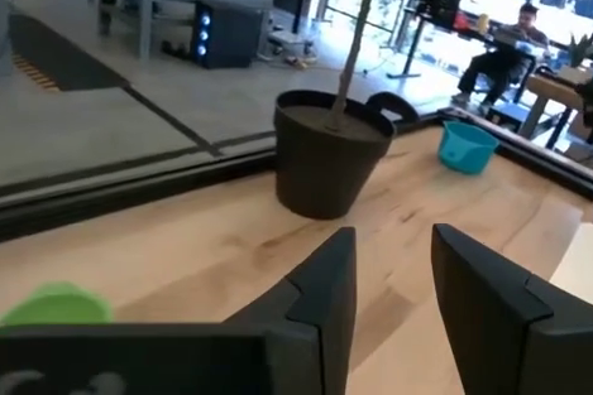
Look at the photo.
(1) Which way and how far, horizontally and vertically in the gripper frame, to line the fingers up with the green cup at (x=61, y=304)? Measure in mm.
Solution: In the gripper frame, pointing the fingers straight at the green cup at (x=61, y=304) calls for a shift of 184 millimetres left and 100 millimetres down.
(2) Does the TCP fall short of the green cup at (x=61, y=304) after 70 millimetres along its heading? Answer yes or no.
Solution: yes
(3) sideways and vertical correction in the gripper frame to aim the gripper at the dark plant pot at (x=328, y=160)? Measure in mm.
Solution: The gripper should go 36 millimetres left and 61 millimetres down.
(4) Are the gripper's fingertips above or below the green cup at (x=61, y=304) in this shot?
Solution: In the shot, the gripper's fingertips are above the green cup at (x=61, y=304).
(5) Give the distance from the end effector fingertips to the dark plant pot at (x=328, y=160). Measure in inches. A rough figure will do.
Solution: 10 inches.
